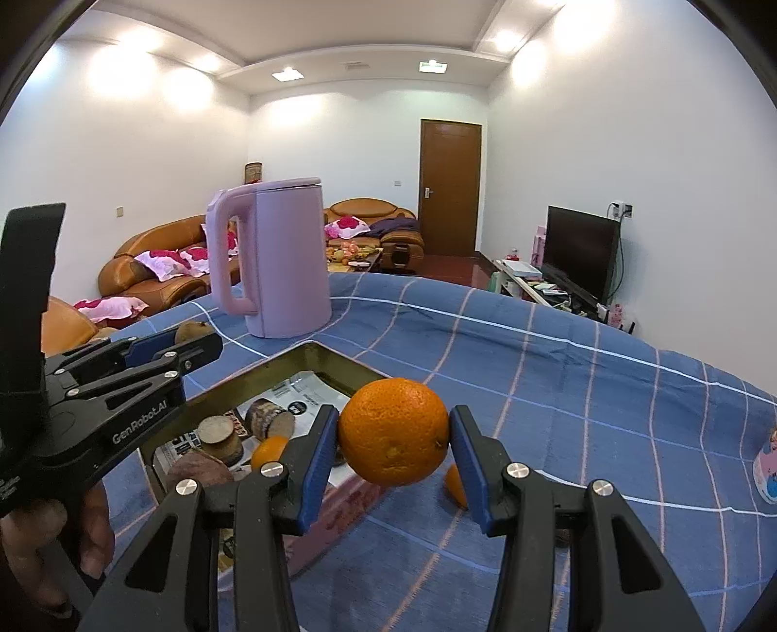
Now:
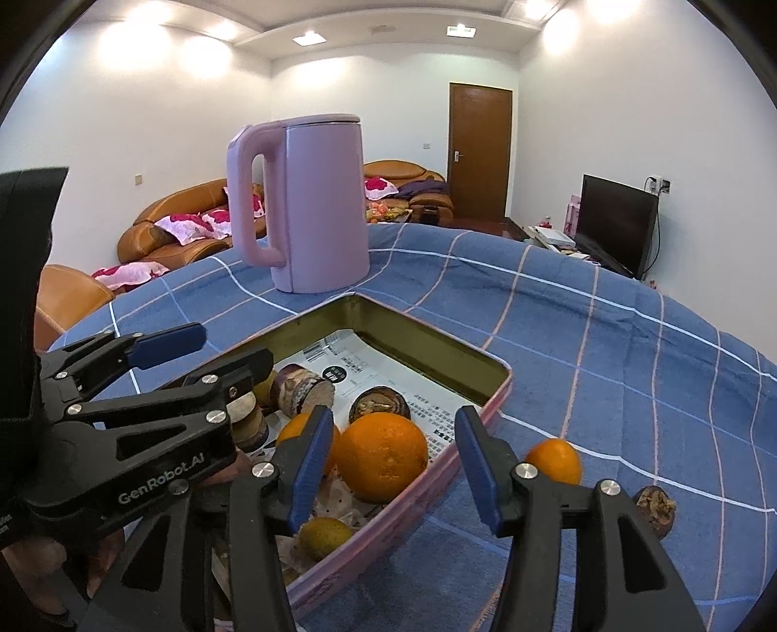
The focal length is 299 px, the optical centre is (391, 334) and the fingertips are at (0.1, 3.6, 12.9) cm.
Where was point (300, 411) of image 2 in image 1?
[268, 434]
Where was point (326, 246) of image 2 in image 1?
[291, 297]
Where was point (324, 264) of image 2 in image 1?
[291, 312]
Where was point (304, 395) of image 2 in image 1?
[270, 421]
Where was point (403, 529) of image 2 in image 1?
[345, 523]
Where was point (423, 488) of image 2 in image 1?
[352, 491]
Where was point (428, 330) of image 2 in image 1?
[371, 373]
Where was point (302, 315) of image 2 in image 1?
[270, 359]
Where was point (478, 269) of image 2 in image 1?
[424, 314]
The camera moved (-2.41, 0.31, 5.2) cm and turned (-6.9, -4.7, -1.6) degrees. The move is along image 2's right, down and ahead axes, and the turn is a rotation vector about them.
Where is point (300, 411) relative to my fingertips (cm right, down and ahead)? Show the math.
In image 1: (268, 434)
Lens distortion: too large to triangulate
Depth ≈ 16.8 cm
Right of the camera ≈ -5.4 cm
Down from the camera ≈ 4.6 cm
From the fingertips = (right, down, depth) − fingertips = (-5.4, 4.6, 16.8) − (0.1, 3.6, 12.9) = (-5.5, 1.0, 3.9) cm
Between the fingers? no
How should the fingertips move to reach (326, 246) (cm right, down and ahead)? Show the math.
In image 1: (291, 297)
Lens distortion: too large to triangulate
Depth ≈ 33.2 cm
Right of the camera ≈ -7.6 cm
Down from the camera ≈ -10.3 cm
From the fingertips = (right, down, depth) − fingertips = (-7.6, -10.3, 33.2) − (0.1, 3.6, 12.9) = (-7.7, -13.9, 20.3) cm
Between the fingers? no
